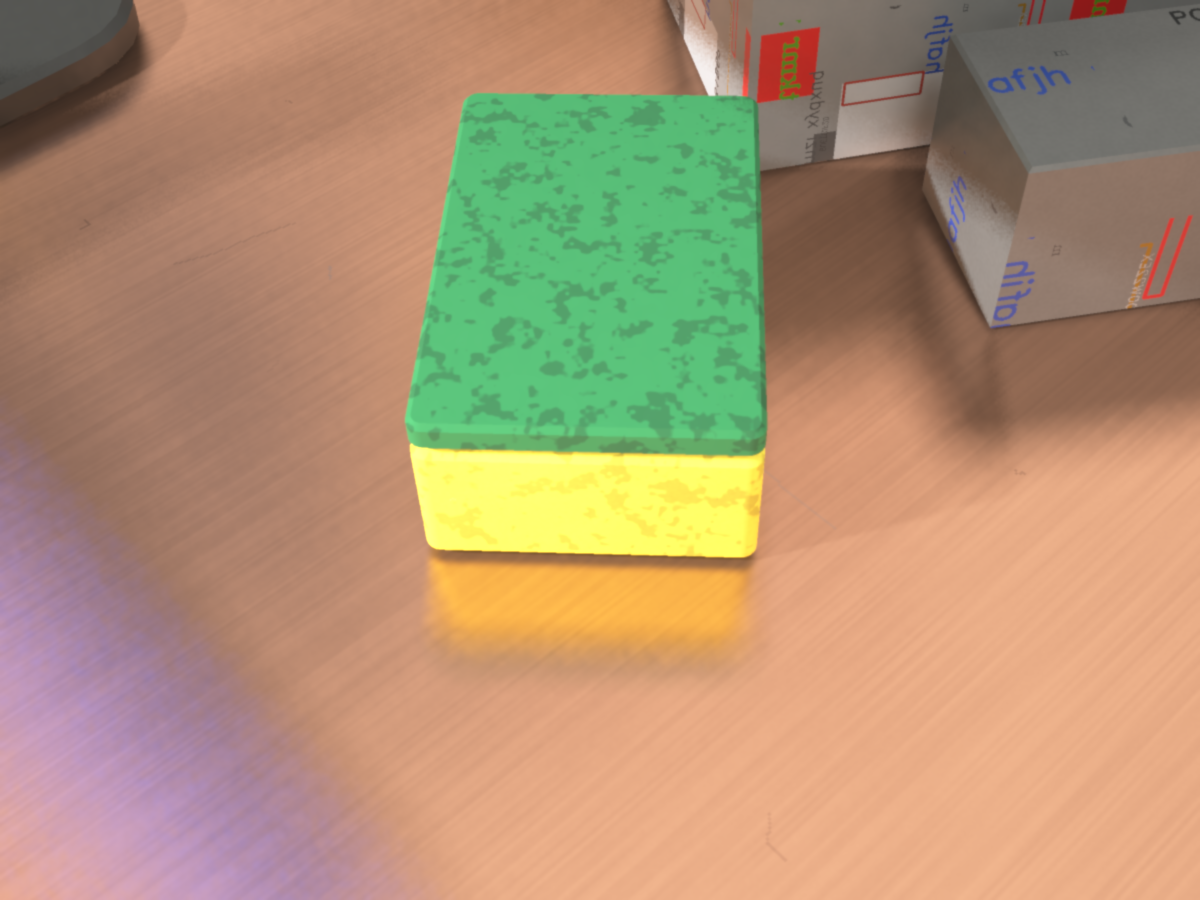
| the sponge near column 596, row 329 range from camera | 24.4 centimeters |
| lens-to-surface at column 940, row 187 distance | 30.4 centimeters |
| which nearer the surface at column 1027, row 280 or the surface at column 792, row 759 | the surface at column 792, row 759 |
| the surface at column 162, row 68–the sponge near column 596, row 329 distance | 16.7 centimeters |
| the surface at column 1018, row 153 distance to camera | 26.2 centimeters |
| the surface at column 739, row 239 distance from lens | 25.7 centimeters |
| Euclidean the surface at column 420, row 455–the surface at column 1018, row 153 | 12.0 centimeters |
